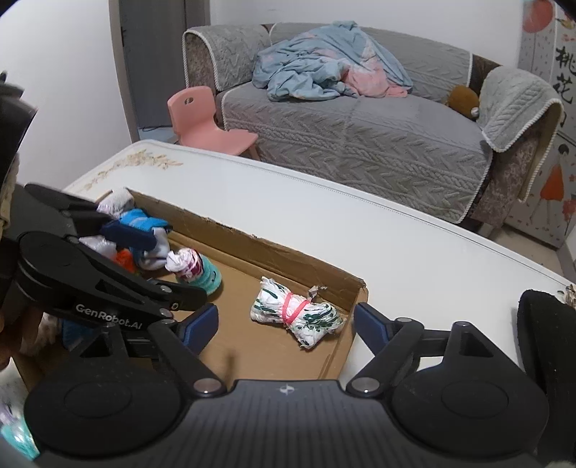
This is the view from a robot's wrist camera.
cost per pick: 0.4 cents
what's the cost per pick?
the cost per pick is 0.4 cents.
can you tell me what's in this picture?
a black gripper reaches over an open cardboard box holding small rolled-up bundles of fabric on a white table, with a grey sofa and a small pink chair behind it.
Tell me the distance from the camera to the shallow cardboard box at pixel [274, 248].
It's roughly 8.9 inches from the lens.
how far away is the spot at [226, 69] from the camera in this shot
Somewhere near 41.5 inches.
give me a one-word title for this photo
sorting
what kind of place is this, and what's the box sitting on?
it looks like a living room, with the box on a white table.
